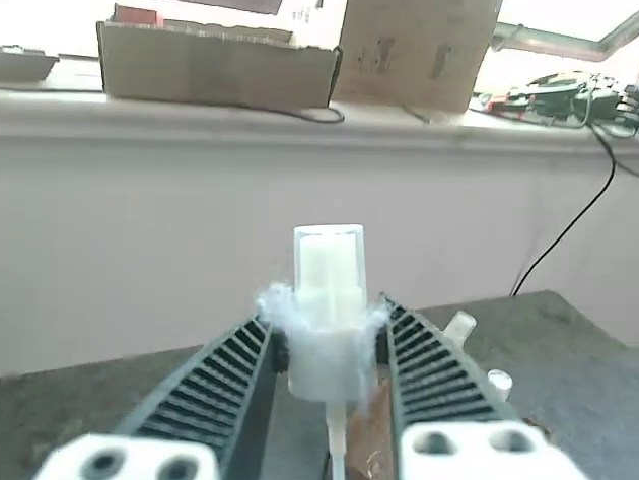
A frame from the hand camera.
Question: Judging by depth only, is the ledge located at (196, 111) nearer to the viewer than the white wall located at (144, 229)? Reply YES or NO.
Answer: YES.

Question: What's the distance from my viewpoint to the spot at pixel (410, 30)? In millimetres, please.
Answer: Approx. 445 mm.

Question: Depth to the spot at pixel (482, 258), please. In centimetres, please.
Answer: Approx. 64.7 cm.

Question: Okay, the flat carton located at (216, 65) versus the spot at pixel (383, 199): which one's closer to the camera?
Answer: The flat carton located at (216, 65).

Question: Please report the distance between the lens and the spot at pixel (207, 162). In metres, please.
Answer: Approx. 0.422 m.

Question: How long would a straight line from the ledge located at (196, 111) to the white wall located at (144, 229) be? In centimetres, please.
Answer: Approx. 13.0 cm.

